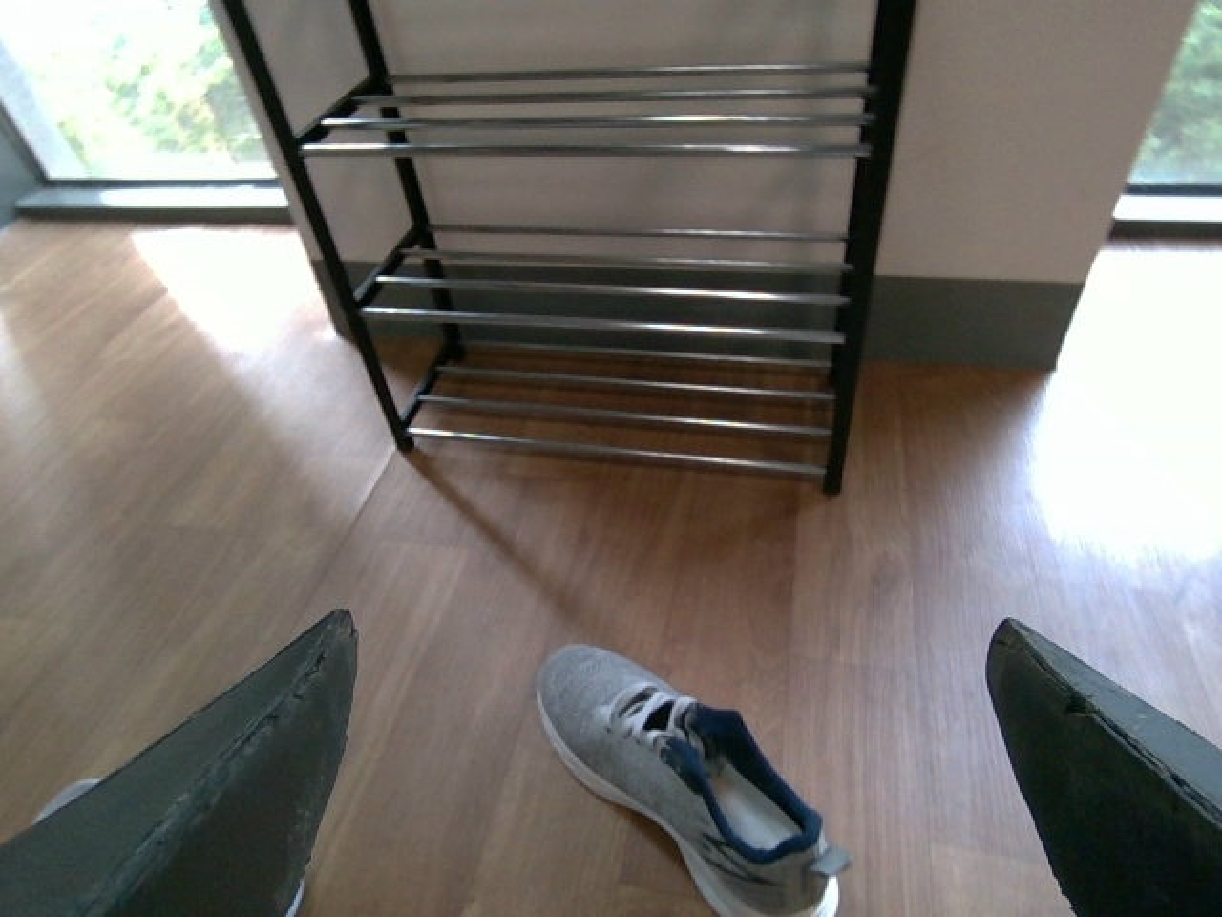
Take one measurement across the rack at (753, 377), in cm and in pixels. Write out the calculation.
Physical size ~ 51.2 cm
Opposite edges: (319, 246), (877, 246)
Size in the image = 877 - 319 = 558 px
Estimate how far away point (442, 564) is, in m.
0.742
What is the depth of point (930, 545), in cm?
71.2
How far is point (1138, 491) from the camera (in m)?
0.742
